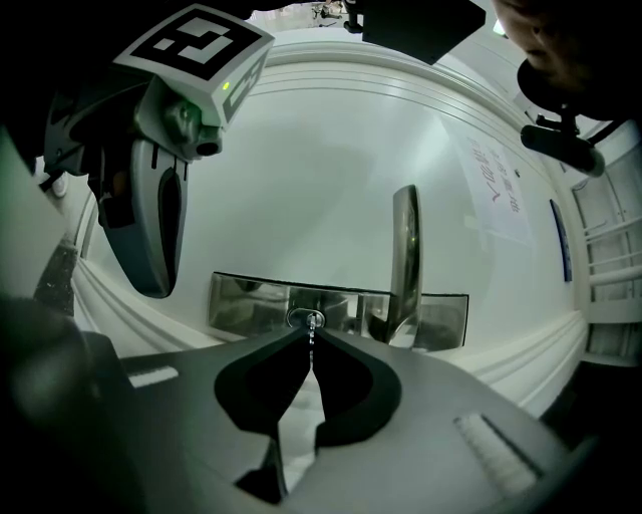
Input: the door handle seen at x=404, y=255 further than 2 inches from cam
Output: yep
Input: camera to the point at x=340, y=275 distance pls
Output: 6.6 inches
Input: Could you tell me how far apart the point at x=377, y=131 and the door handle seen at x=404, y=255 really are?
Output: 9.6 inches
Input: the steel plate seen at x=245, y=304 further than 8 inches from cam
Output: nope
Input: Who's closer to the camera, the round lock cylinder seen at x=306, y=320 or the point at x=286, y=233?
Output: the round lock cylinder seen at x=306, y=320
